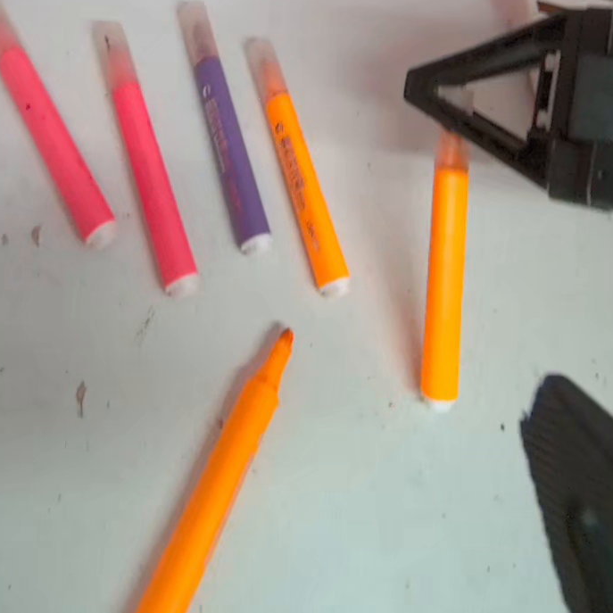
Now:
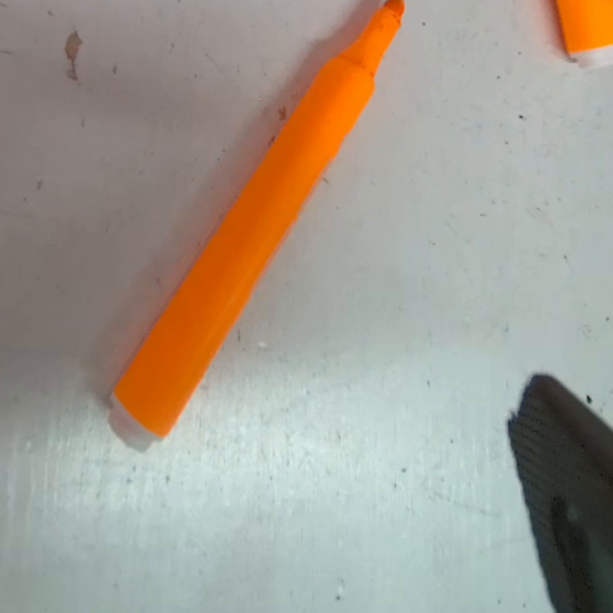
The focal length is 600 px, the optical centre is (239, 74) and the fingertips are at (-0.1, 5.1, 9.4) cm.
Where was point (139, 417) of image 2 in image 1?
out of view
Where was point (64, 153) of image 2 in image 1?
[75, 472]
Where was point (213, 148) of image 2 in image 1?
[175, 455]
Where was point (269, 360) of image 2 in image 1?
out of view
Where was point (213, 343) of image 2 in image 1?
[184, 603]
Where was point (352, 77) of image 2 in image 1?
[263, 391]
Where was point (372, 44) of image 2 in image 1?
[274, 366]
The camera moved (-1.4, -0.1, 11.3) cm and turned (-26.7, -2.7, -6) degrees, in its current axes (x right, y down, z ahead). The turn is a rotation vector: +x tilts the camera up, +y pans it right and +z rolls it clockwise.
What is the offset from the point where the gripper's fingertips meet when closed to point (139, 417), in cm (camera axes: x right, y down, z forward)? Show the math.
In image 1: out of view, so can't triangulate
Depth by eye ~ 12.9 cm
Right of the camera ~ -2.1 cm
Down from the camera ~ 6.9 cm
Offset = (right, down, depth) - fingertips = (-2.1, 6.9, 12.9) - (-0.1, 5.1, 9.4) = (-2.0, 1.8, 3.5) cm
Would closing now pinch that exact spot? no
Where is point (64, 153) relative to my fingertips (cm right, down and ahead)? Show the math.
In image 1: (75, 472)
Lens distortion: small
With the camera's turn undone = (75, 472) rotated by (26.7, 2.7, 6) degrees = (108, 130)
Shift in x = 108 - 64 = 44 px
Pixels from centre = 108 - 239 = -131 px
Depth = (focal length * move right - pixels from centre * move ahead) / shift = (600 * (-1.4) - (-131) * 11.3) / 44 = (-840 - (-1480.3)) / 44 = 640.3 / 44 = 14.6 cm
Right of the camera = (x - centre x) * depth / focal length = (64 - 239) * 14.6 / 600 = -4.3 cm
Down from the camera = (y - centre y) * depth / focal length = (153 - 74) * 14.6 / 600 = 1.9 cm
Offset = (right, down, depth) - fingertips = (-4.3, 1.9, 14.6) - (-0.1, 5.1, 9.4) = (-4.2, -3.2, 5.2) cm
Would closing now pinch that exact spot? no
